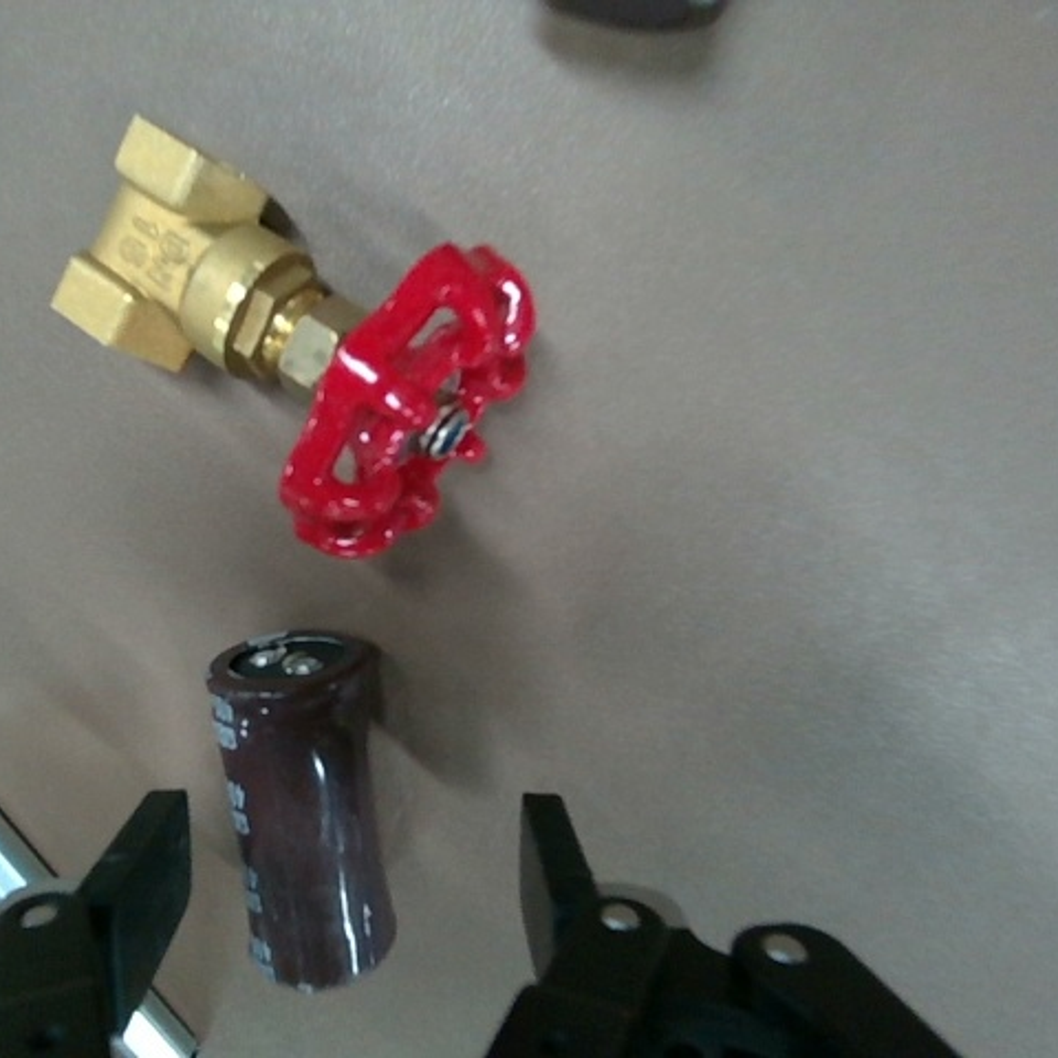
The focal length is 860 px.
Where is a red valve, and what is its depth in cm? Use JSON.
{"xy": [411, 380], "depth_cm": 11.4}
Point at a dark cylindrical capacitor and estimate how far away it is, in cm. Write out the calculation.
Location: (294, 693)
Edge pixels: (290, 634), (313, 988)
Apparent span = sqrt((313 - 290)^2 + (988 - 634)^2) = 355 px
True span: about 6.5 cm
Depth = focal length * true span / apparent span = 860 * 6.5 / 355 = 15.7 cm
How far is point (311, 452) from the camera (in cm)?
11.4
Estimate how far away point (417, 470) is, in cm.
13.6
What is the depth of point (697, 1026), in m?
0.103
